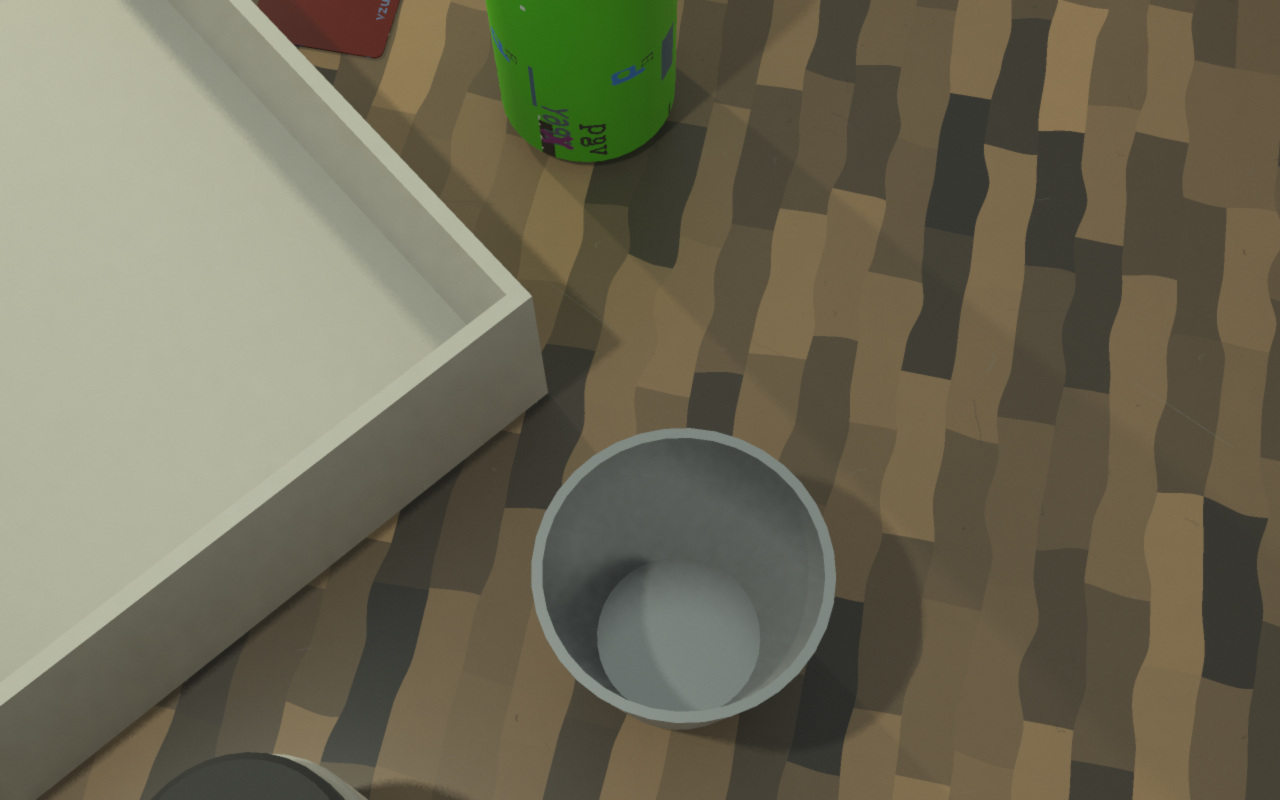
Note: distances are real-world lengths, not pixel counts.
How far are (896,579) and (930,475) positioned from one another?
0.128 ft

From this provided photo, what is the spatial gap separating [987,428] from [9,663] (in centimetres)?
33.3

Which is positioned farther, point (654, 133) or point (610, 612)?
point (654, 133)

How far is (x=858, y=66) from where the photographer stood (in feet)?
1.866

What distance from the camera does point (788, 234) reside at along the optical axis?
0.541 m

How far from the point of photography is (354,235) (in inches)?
21.20

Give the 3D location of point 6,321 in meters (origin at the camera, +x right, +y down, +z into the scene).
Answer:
(-0.224, -0.028, 0.526)

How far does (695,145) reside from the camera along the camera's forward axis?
556mm

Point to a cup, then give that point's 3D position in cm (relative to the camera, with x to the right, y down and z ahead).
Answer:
(683, 576), at (1.4, 5.8, 48.8)

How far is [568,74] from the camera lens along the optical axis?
496 mm

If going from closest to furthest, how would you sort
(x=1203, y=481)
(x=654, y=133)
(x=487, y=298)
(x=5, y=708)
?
(x=5, y=708) → (x=487, y=298) → (x=1203, y=481) → (x=654, y=133)

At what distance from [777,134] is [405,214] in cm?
15.1

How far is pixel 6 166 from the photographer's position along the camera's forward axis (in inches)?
21.68

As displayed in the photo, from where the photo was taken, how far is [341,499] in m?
0.460

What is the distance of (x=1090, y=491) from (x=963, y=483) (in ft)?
0.140

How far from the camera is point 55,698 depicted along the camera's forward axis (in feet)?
1.385

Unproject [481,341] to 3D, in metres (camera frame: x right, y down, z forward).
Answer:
(-0.048, -0.018, 0.447)

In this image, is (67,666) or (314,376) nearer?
(67,666)
